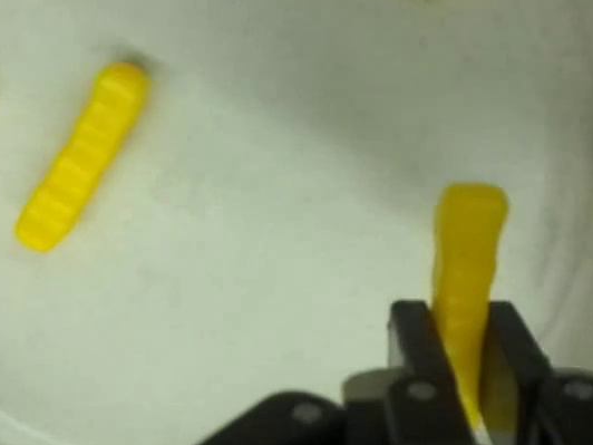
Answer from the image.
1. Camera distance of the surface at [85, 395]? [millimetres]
Roughly 234 mm from the viewpoint.
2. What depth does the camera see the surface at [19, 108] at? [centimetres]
Somewhere near 20.9 cm.
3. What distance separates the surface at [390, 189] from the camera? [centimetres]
It's 21.3 cm away.
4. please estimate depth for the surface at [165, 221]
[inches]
Roughly 8.6 in from the viewpoint.
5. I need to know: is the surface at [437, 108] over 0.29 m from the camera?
no
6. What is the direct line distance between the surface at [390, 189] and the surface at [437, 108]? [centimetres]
Just about 2.4 cm.
